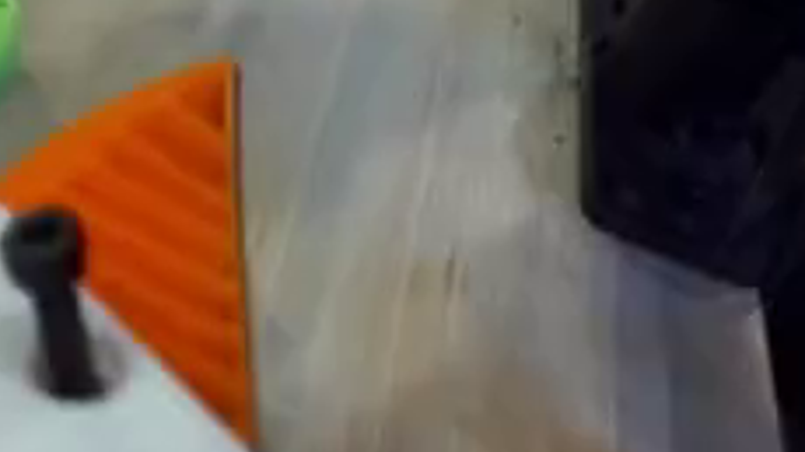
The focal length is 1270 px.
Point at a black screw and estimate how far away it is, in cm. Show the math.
Pixel: (54, 296)
Edges: (35, 208), (65, 399)
Size in the image = √((65 − 35)² + (399 − 208)²) = 193 px
Actual size ≈ 2.2 cm
Depth = focal length × actual size ÷ size in the image = 1270 × 2.2 ÷ 193 = 14.5 cm
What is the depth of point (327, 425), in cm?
34.3
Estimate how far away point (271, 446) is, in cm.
33.2
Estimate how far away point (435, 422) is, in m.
0.357
